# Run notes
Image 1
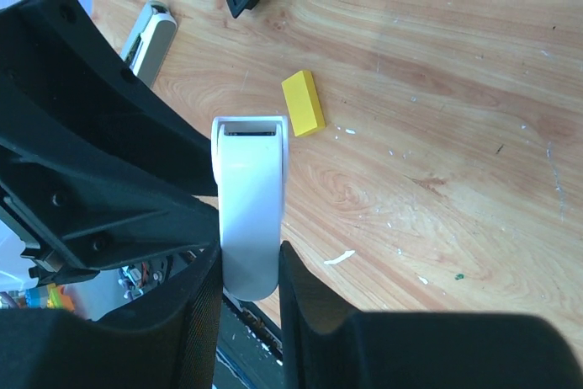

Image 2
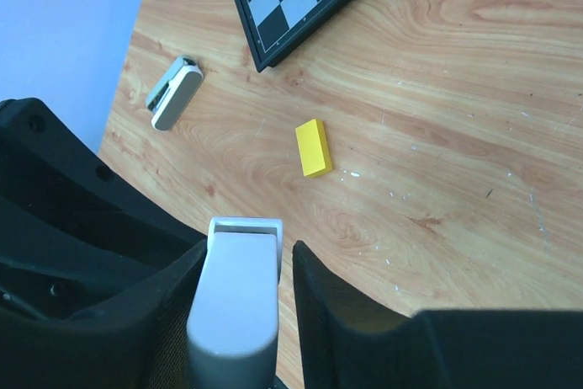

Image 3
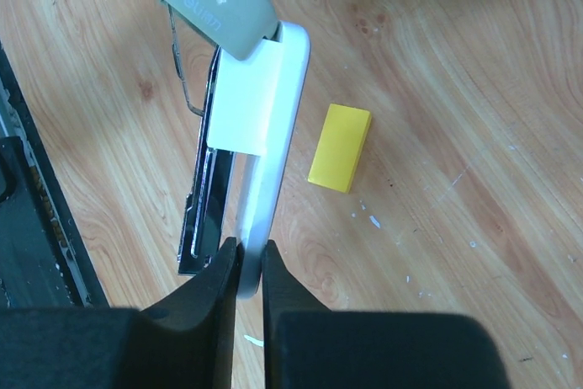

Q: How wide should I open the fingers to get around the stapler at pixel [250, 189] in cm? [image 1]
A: 2.3
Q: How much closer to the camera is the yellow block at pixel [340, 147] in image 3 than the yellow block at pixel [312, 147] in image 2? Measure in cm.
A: 12.0
